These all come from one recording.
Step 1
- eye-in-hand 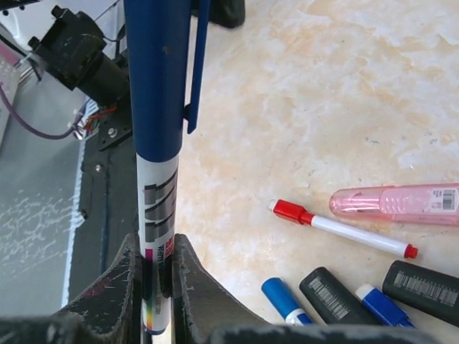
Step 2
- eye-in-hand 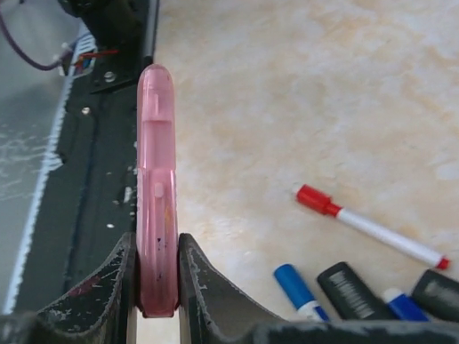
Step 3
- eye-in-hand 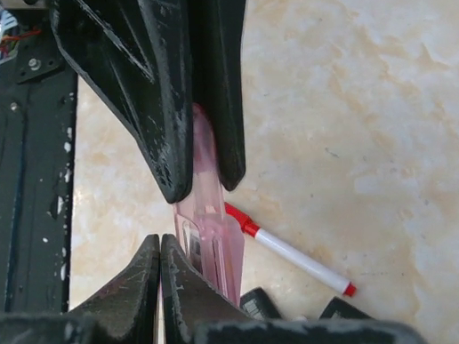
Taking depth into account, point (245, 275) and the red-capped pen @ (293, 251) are 3.8 centimetres apart.
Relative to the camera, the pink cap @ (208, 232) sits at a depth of 12.2 centimetres.
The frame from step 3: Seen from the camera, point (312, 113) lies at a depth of 30.7 centimetres.
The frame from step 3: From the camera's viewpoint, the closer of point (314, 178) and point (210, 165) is point (210, 165).
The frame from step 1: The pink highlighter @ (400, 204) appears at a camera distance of 27.1 centimetres.
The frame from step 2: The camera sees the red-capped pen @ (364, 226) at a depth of 28.0 centimetres.
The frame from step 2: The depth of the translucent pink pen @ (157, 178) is 12.0 centimetres.
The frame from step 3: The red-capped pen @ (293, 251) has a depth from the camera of 26.4 centimetres.
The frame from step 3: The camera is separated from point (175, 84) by 10.4 centimetres.
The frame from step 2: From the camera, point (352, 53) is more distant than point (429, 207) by 10.3 centimetres.
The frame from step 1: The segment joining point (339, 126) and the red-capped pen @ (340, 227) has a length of 9.8 centimetres.
